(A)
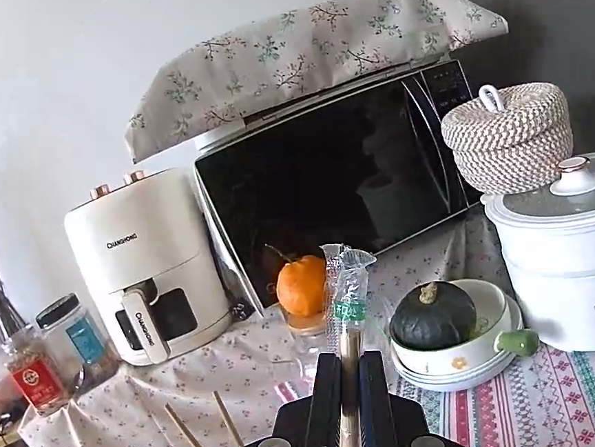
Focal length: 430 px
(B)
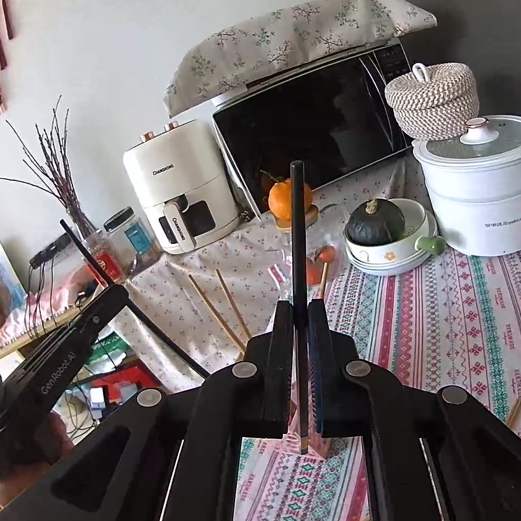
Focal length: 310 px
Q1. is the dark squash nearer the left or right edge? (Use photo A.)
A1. right

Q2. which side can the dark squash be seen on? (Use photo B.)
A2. right

